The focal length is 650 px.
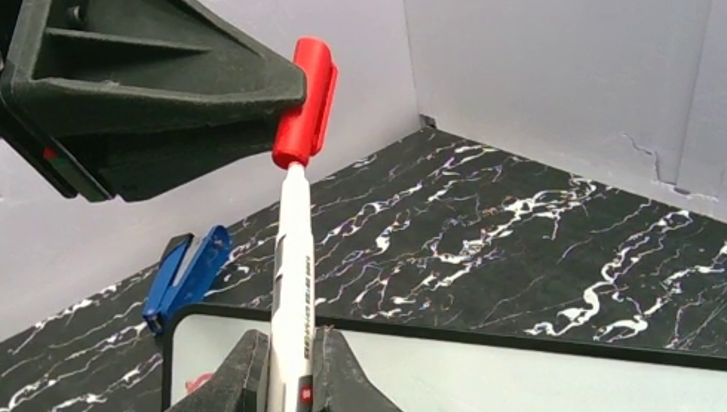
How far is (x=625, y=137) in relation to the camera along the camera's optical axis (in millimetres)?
716

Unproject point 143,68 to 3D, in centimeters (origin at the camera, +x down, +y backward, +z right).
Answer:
(-4.2, -19.7, -6.7)

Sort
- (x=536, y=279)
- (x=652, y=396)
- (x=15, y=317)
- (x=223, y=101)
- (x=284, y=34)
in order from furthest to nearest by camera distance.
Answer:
1. (x=284, y=34)
2. (x=15, y=317)
3. (x=536, y=279)
4. (x=652, y=396)
5. (x=223, y=101)

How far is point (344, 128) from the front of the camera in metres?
0.906

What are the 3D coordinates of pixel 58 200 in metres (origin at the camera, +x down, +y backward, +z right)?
(-0.006, -0.686, -0.333)

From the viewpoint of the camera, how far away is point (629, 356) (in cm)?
24.0

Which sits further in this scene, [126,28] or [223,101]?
[126,28]

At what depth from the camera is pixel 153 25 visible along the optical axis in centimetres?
20.8

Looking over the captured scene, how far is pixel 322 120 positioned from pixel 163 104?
0.046 meters

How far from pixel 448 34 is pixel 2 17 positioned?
721mm

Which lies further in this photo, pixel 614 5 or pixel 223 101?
pixel 614 5

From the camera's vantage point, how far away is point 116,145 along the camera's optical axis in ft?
0.675

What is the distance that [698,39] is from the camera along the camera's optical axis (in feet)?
2.030

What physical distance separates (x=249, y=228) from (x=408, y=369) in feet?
1.671

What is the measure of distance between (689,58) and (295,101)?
1.833 feet

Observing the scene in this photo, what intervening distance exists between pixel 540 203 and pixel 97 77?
1.899ft

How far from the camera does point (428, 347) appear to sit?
26.8 cm

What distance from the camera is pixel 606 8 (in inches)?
26.72

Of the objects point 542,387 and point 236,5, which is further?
point 236,5

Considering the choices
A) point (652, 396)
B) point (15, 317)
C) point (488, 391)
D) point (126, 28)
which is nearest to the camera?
point (126, 28)

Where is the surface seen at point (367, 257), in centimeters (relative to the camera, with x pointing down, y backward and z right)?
(5.4, -66.9, 0.3)

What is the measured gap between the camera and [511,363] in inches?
10.02

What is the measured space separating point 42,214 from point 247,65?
22.87 inches
